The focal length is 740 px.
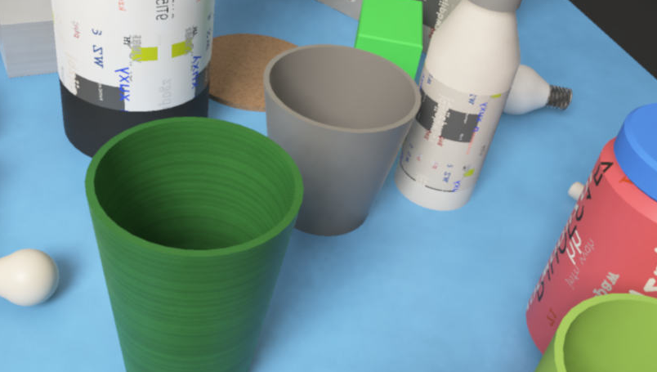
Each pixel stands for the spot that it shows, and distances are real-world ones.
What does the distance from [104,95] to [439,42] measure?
18.4 cm

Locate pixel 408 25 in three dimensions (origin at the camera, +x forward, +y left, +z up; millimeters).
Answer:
(516, -55, 111)

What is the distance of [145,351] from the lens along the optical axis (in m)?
0.287

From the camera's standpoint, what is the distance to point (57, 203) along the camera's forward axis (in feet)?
1.328

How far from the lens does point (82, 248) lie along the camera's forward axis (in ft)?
1.257

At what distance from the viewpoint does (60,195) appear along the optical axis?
1.345 feet

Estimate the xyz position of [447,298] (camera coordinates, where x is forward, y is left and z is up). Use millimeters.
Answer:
(395, -63, -60)

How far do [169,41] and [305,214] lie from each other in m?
0.117

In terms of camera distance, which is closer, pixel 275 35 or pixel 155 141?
pixel 155 141

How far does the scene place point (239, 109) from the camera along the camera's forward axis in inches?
19.62

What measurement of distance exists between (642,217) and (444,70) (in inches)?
5.45

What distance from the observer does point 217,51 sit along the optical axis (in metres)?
0.543

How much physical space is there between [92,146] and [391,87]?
176mm

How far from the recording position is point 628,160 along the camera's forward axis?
0.995 ft

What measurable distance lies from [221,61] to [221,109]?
5.4 centimetres

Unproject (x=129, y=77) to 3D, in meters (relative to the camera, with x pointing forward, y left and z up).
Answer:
(0.398, 0.107, 0.058)

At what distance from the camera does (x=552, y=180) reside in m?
0.491

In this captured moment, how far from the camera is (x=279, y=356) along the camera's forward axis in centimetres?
35.0

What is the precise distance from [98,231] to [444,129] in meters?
0.220
